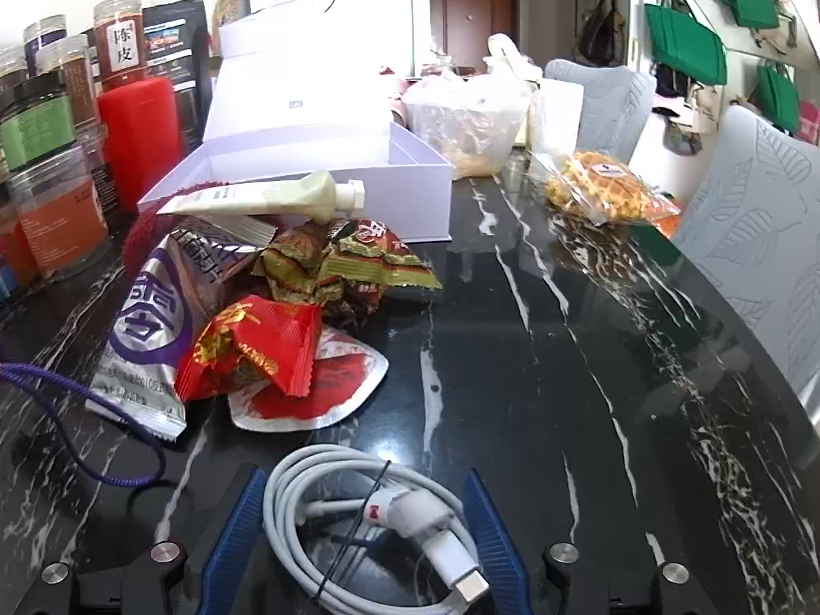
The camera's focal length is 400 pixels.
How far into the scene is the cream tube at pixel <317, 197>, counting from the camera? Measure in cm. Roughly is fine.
Maybe 18 centimeters.

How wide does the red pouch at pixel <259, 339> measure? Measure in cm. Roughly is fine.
It measures about 3 centimeters.

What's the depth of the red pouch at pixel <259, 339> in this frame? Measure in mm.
That's 146 millimeters.

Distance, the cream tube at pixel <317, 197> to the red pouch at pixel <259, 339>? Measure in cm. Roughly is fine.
Around 8 centimeters.

